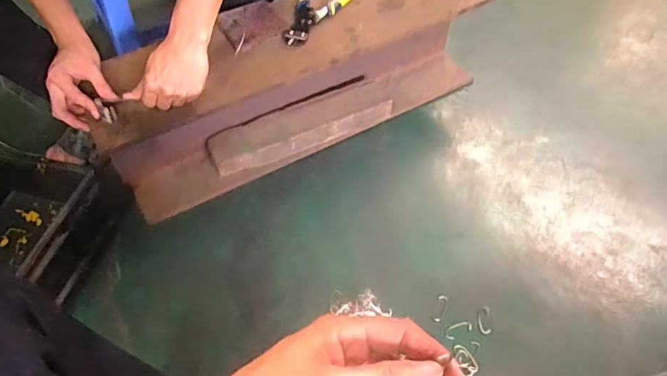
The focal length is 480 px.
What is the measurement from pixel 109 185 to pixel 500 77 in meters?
0.82

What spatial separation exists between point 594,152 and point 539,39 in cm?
33.9

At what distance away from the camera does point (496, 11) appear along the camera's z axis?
1.21 meters

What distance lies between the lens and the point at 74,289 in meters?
0.73

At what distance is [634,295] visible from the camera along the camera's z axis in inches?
29.73

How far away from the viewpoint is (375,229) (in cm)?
81.5

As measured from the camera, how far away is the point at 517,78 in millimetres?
1053

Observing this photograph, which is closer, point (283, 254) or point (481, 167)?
point (283, 254)

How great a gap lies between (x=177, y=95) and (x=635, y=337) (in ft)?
2.37

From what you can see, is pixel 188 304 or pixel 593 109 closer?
pixel 188 304

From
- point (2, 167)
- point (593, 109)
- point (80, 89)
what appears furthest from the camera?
point (593, 109)

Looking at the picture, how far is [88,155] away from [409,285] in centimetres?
62.6

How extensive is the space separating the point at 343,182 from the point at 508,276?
306 mm

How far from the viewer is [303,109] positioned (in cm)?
92.1

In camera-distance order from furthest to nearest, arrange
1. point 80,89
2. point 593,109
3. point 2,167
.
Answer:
1. point 593,109
2. point 2,167
3. point 80,89

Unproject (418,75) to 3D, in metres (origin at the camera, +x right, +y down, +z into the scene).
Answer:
(0.177, -0.238, 1.033)

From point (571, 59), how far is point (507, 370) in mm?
712

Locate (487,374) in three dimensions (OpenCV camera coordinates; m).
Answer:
(0.208, 0.253, 0.682)

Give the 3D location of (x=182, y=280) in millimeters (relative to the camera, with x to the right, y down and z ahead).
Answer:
(-239, 146, 747)

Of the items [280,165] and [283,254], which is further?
[280,165]

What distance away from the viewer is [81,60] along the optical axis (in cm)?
68.0

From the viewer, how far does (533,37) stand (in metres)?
1.13

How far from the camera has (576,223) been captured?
2.715ft
